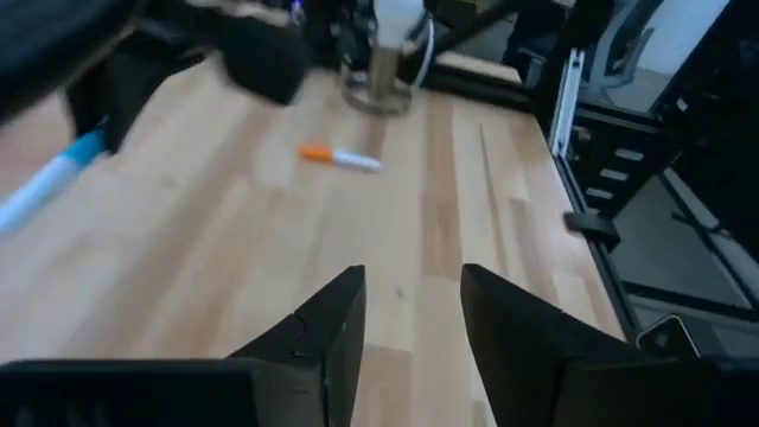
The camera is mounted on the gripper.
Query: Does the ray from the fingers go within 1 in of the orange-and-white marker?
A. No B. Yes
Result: A.
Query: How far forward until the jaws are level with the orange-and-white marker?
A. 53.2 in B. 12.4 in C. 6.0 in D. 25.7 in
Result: B.
